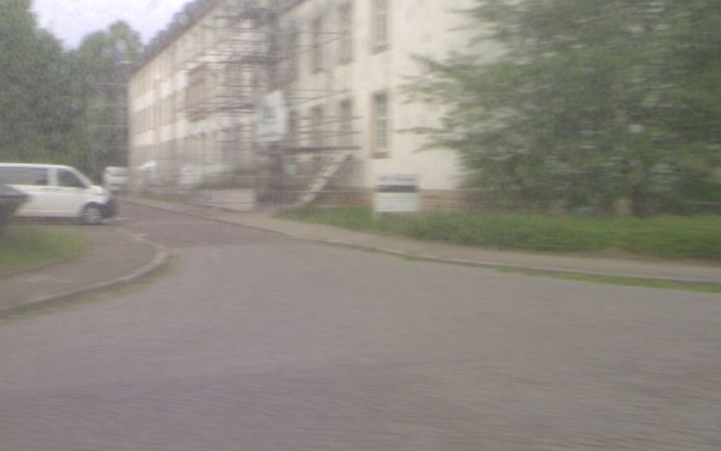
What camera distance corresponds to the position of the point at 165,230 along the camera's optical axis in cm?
2332

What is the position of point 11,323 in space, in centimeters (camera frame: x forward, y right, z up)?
(877, -391, -109)

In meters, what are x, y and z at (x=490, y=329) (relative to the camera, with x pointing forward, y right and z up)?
(8.69, 1.24, -0.99)

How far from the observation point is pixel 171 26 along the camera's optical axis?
6816cm

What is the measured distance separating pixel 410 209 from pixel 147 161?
184 feet

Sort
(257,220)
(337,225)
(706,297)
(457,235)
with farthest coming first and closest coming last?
(257,220)
(337,225)
(457,235)
(706,297)

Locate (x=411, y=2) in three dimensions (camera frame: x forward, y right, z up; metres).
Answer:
(26.49, 1.57, 6.82)

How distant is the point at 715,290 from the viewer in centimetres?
1382

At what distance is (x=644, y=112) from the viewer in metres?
19.7

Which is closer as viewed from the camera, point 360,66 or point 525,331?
point 525,331

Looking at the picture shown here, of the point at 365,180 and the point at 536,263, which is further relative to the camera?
the point at 365,180

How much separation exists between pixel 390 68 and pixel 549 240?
492 inches

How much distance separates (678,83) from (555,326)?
35.9 ft

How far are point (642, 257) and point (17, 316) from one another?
1123 centimetres

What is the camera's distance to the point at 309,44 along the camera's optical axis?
3493 cm

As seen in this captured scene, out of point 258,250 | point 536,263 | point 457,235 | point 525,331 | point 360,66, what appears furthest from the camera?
point 360,66

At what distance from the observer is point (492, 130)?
19.7 m

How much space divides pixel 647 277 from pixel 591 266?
1181 mm

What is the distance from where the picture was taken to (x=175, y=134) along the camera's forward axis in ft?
203

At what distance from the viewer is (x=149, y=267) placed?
13.7 m

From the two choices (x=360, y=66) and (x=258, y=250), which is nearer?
(x=258, y=250)

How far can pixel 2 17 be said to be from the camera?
2041 inches

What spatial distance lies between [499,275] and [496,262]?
1.39 metres
